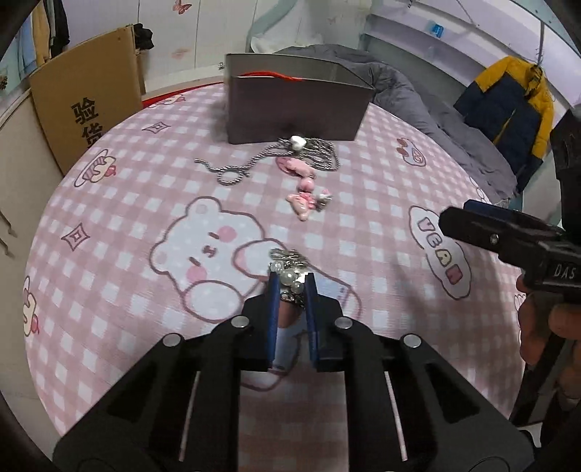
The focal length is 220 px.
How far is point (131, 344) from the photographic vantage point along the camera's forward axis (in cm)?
8.7

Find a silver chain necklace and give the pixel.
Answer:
[316, 154]

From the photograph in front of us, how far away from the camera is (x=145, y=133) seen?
0.189 meters

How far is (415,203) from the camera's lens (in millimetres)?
197

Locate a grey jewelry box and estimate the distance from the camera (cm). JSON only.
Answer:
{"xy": [294, 109], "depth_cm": 18.5}

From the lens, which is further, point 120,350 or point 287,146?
point 287,146

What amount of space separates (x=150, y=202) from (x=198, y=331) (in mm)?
101

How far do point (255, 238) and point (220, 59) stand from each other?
65.52 inches

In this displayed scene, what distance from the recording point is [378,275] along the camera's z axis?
14.4 cm

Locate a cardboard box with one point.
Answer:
[83, 109]

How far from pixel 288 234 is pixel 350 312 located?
0.215ft

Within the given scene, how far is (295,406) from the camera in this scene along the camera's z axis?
88mm

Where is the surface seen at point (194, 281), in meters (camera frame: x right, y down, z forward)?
(-0.057, 0.034, 0.119)

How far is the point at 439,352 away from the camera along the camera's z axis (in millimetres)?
114

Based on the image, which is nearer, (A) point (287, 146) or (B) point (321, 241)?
(B) point (321, 241)

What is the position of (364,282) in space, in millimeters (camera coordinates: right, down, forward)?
(47, 39, 140)

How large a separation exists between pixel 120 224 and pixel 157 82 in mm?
1386

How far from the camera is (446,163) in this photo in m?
0.274

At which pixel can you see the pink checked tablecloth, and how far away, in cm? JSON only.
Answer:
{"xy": [127, 203], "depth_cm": 13.8}

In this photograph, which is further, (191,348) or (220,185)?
(220,185)

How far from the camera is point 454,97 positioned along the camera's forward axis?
3.857 feet
